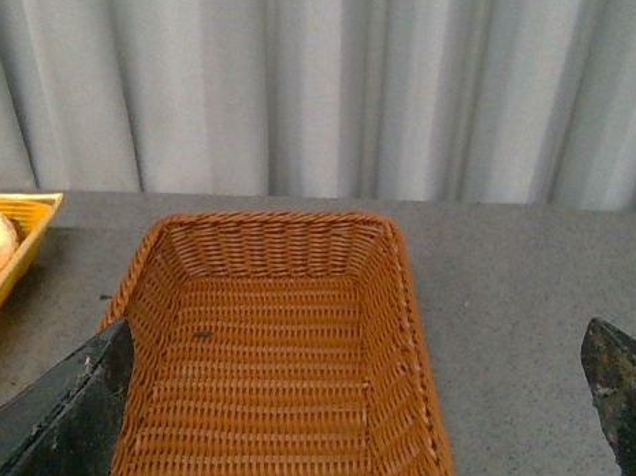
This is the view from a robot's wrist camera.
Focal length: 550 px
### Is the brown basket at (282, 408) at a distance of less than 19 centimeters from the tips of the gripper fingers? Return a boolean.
false

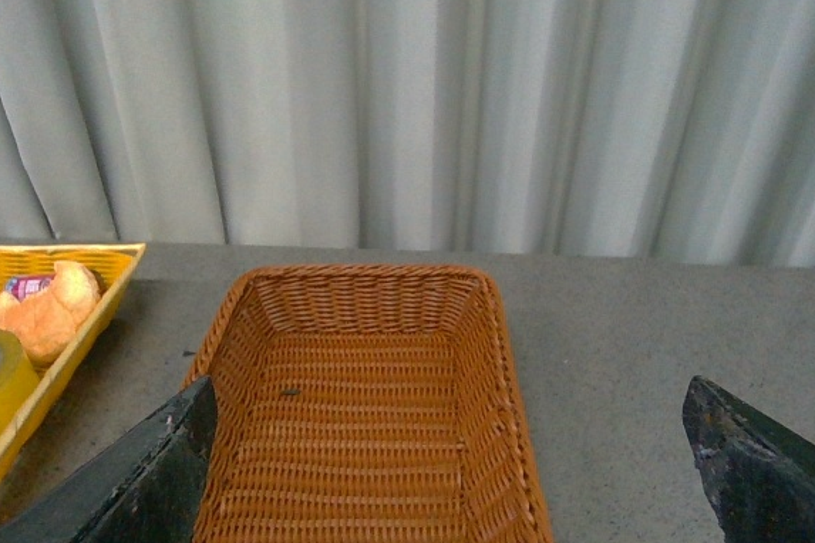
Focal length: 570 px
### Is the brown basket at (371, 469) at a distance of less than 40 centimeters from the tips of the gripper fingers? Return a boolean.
true

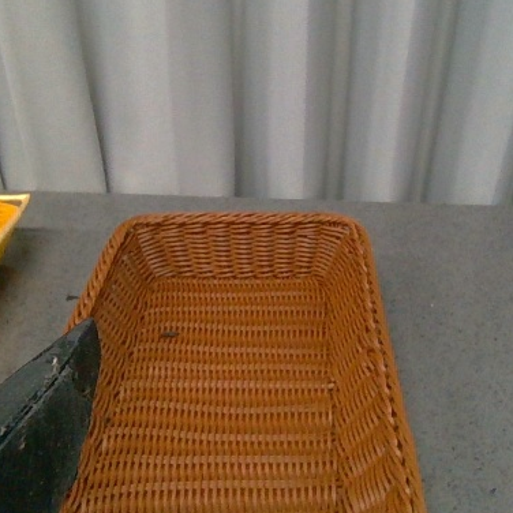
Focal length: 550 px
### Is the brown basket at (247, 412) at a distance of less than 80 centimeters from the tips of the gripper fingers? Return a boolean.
true

